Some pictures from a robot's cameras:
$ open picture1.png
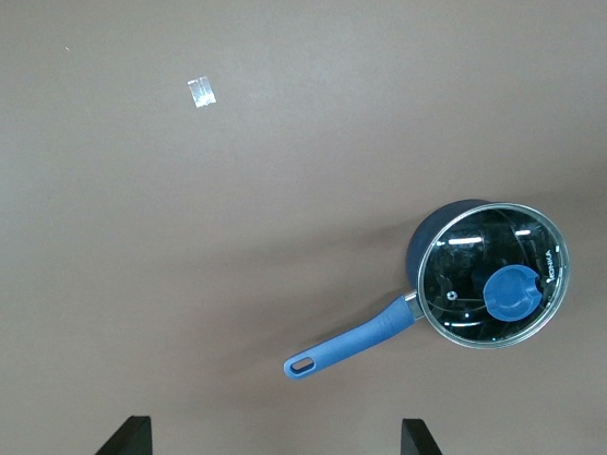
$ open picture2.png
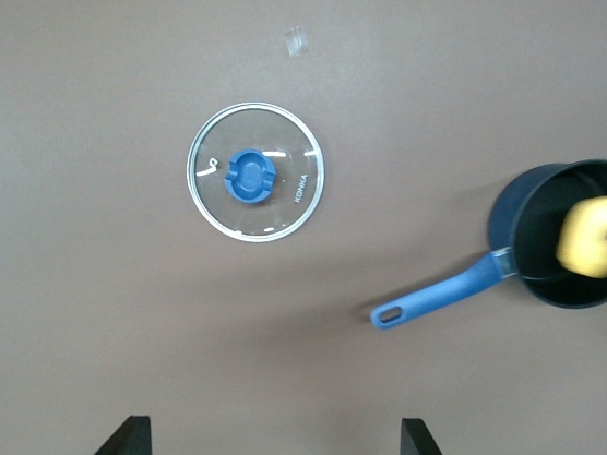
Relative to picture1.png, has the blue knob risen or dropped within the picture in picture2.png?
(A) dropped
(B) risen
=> B
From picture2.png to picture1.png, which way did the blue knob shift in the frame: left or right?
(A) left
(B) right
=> B
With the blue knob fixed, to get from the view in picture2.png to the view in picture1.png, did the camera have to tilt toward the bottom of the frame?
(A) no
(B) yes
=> A
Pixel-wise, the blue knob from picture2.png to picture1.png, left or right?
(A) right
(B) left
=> A
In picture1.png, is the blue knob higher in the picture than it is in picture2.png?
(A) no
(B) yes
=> A
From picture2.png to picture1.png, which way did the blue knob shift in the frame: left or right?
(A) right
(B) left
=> A
